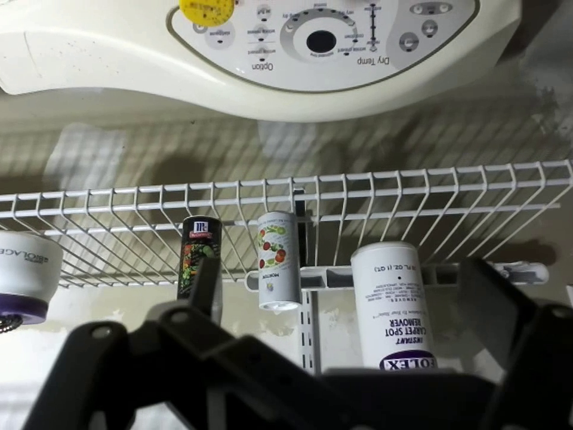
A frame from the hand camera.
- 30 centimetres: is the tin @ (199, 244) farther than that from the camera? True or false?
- true
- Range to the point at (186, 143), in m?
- approximately 0.815 metres
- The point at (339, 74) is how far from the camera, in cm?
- approximately 51.3 centimetres
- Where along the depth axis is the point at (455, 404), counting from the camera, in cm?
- approximately 8.8 centimetres
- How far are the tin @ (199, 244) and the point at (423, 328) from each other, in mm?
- approximately 260 millimetres
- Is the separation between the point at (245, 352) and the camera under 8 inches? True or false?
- true
